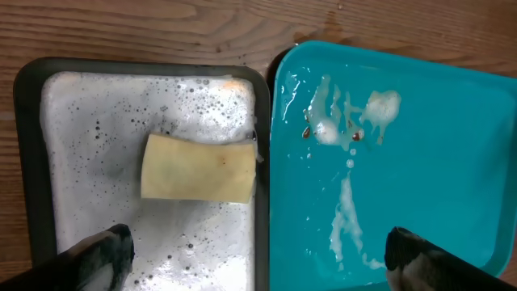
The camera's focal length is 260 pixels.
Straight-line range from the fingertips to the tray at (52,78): 20.9 cm.
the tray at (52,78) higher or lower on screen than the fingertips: Higher.
